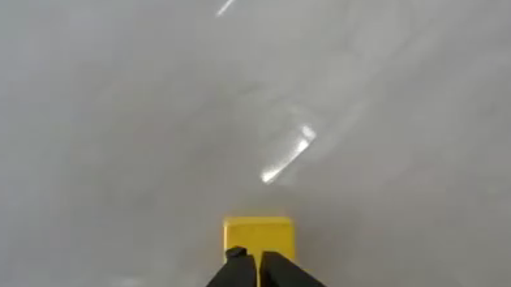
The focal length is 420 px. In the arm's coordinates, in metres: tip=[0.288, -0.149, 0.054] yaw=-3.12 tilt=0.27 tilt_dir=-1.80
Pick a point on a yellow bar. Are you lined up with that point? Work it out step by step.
Yellow bar: at (261, 234)
Going straight down, the gripper lands at: (238, 234)
Gap right in the picture ~ 0.009 m
Gap up in the picture ~ 0.000 m
Picture right, in the arm's axes = (cos(yaw), sin(yaw)) = (cos(-3.12), sin(-3.12)) = (-1.000, -0.022)
Picture up, in the arm's axes = (-sin(yaw), cos(yaw)) = (0.022, -1.000)
Move = gap right * picture right + gap up * picture up = 0.009 * (-1.000, -0.022) + 0.000 * (0.022, -1.000) = (-0.009, 0.000) m
Goal = tip + move = (0.288, -0.149) + (-0.009, 0.000) = (0.279, -0.149) m
Distance to move = sqrt((-0.009)**2 + 0.000**2) = 0.009 m
Lined up (within 0.02 m)? 0.009 < 0.02, so yes
